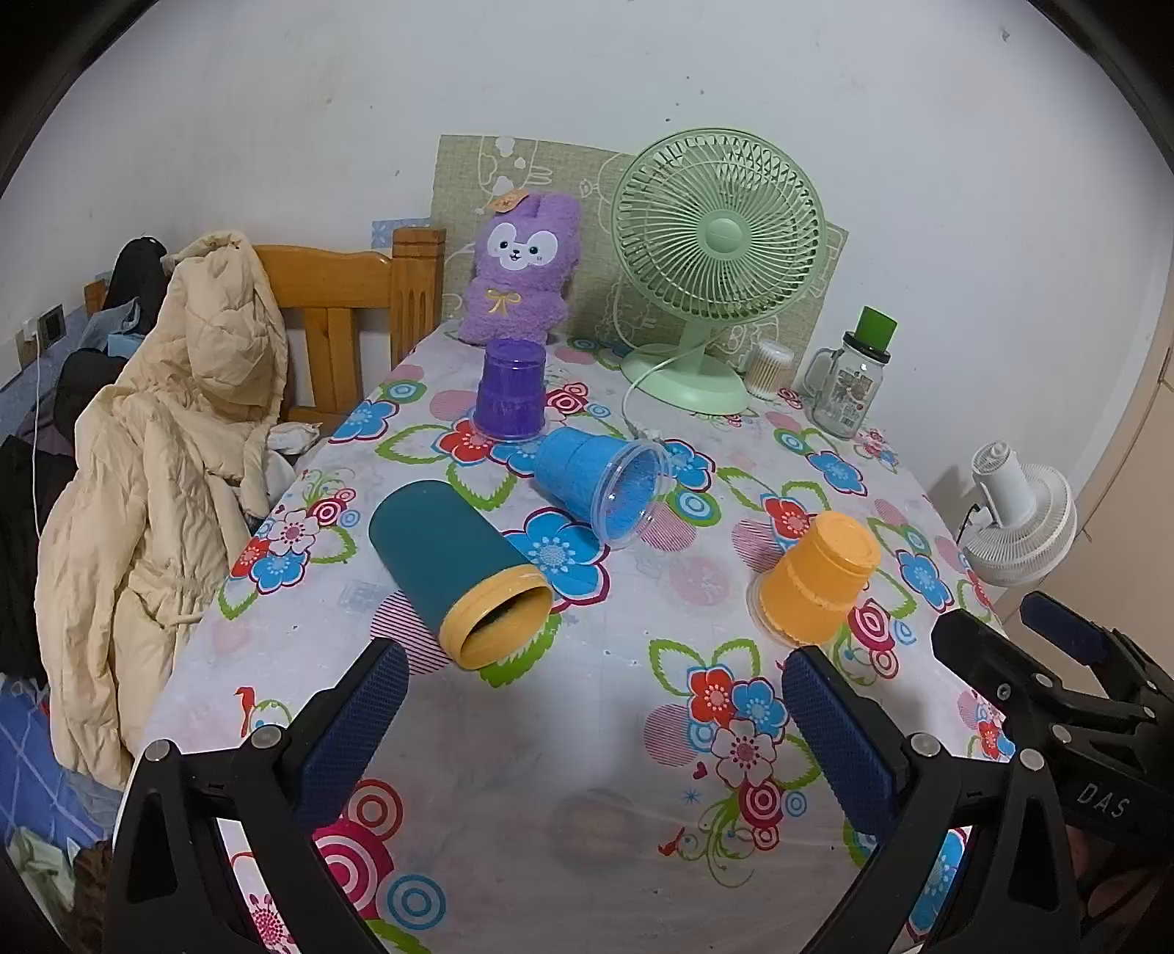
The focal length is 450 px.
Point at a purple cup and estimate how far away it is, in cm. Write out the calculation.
Location: (511, 389)
Edges: (477, 388), (545, 393)
Size in the image = √((545 − 477)² + (393 − 388)²) = 68 px
Real size ≈ 5.9 cm
Depth = focal length × real size ÷ size in the image = 450 × 5.9 ÷ 68 = 39.0 cm
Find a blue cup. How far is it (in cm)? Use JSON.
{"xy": [598, 481], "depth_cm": 28.8}
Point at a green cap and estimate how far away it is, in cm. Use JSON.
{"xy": [874, 329], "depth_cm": 47.4}
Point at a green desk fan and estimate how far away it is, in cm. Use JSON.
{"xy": [715, 253], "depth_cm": 36.5}
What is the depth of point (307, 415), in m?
0.671
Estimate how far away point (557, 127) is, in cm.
43.4
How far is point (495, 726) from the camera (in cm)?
21.0
